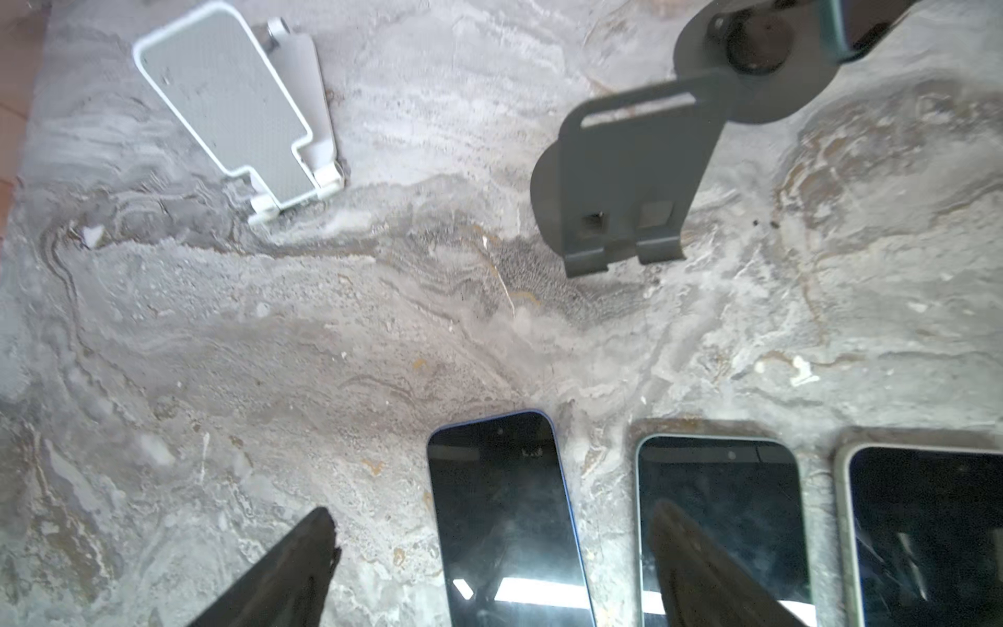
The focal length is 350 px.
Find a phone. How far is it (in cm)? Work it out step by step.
Location: (513, 569)
Edge pixels: (440, 541), (572, 516)
Span in pixels = sqrt((572 - 440)^2 + (541 - 516)^2) = 134 px
Real span: about 7.0 cm
Distance from the camera = focal length * real span / span in pixels = 350 * 7.0 / 134 = 18.3 cm
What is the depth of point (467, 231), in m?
0.222
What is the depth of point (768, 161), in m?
0.195
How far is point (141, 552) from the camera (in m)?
0.228
